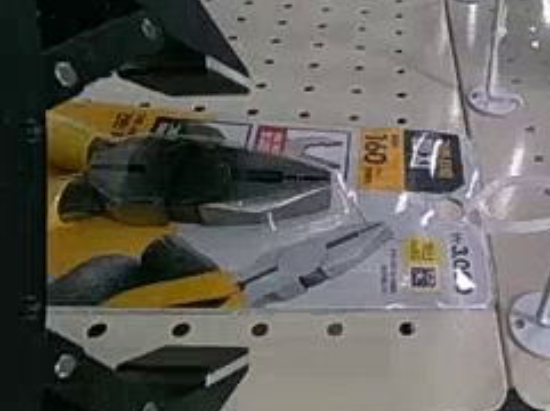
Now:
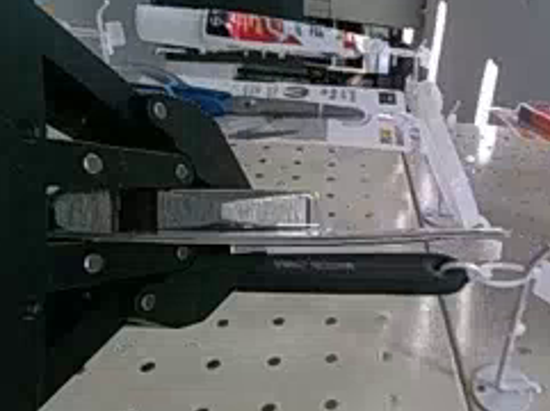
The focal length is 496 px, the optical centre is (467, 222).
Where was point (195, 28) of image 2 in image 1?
out of view
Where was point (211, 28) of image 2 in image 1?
out of view
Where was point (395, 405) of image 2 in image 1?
[405, 98]
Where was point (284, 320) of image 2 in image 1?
[322, 45]
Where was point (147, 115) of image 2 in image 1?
on the gripper
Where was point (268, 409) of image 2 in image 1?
[309, 91]
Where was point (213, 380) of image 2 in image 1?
[269, 71]
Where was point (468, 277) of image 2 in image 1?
out of view
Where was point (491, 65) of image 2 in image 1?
out of view
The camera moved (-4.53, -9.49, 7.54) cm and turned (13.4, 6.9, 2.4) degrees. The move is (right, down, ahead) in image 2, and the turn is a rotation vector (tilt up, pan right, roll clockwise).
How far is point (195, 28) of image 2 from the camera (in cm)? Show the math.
In image 1: out of view, so can't triangulate
Depth ≈ 42.7 cm
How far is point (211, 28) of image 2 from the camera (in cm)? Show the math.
In image 1: out of view, so can't triangulate
Depth ≈ 42.9 cm
